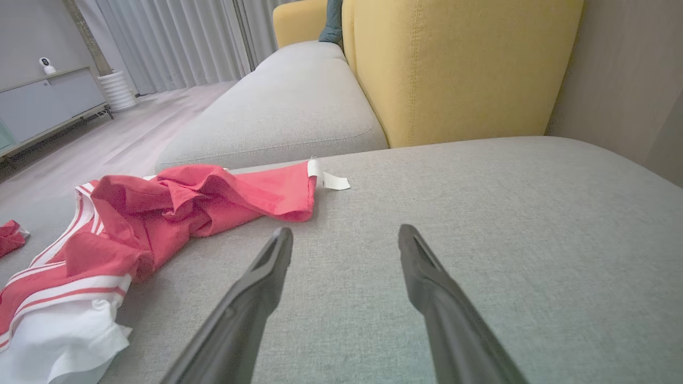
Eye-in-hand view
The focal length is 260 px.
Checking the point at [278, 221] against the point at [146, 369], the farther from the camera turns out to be the point at [278, 221].
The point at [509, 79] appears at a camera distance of 452mm.
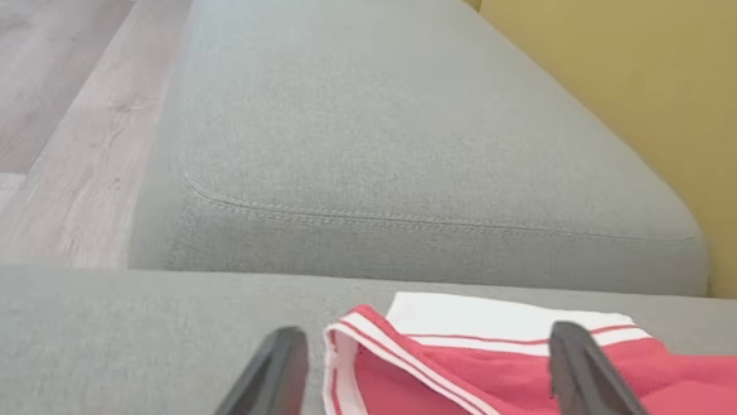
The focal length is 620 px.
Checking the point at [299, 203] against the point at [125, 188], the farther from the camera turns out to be the point at [125, 188].
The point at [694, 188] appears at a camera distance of 703mm.
